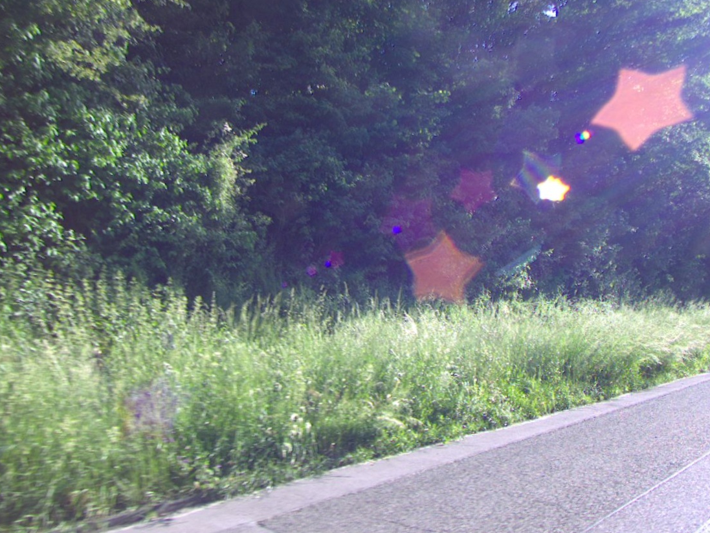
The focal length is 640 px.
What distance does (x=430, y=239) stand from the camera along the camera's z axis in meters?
15.0

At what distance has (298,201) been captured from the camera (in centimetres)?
1250

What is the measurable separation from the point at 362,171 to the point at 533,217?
28.7 feet

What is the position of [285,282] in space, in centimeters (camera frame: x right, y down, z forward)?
(-127, 27, 1163)

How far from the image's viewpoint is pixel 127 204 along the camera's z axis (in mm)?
9003

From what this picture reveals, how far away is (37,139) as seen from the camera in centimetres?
777

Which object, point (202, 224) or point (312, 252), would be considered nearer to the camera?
point (202, 224)

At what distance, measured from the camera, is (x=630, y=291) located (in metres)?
24.1

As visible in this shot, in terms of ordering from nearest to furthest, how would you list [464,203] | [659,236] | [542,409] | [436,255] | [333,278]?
1. [542,409]
2. [333,278]
3. [436,255]
4. [464,203]
5. [659,236]

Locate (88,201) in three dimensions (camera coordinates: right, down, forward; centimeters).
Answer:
(-383, -93, 883)

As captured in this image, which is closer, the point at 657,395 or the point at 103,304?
the point at 103,304

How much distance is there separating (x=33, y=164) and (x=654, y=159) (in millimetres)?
25771

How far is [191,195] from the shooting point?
33.3 feet

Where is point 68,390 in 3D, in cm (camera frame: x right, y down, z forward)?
(-261, 109, 553)

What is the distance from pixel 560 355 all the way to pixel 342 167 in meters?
5.55

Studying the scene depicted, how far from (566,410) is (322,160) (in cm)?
634

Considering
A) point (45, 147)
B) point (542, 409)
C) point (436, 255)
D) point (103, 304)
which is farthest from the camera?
point (436, 255)

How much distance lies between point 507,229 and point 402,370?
1093cm

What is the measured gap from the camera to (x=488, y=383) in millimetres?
8801

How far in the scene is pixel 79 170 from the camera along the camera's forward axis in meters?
8.54

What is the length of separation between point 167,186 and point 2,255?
277cm

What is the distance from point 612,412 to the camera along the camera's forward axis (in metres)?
9.43

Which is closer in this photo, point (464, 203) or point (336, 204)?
point (336, 204)
